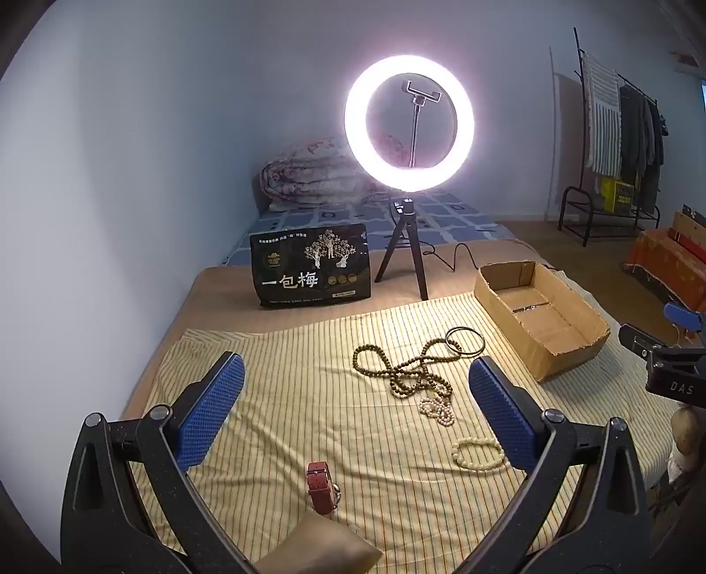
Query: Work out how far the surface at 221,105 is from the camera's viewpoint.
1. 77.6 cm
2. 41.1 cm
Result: 1
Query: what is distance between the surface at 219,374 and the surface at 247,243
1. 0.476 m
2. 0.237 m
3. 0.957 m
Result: 3
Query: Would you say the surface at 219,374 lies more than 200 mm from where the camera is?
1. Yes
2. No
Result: 2
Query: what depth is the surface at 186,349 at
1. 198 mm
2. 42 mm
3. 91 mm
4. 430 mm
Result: 4
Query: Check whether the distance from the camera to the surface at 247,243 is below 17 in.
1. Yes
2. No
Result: 2
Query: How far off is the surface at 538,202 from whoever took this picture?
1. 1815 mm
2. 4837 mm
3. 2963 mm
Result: 1
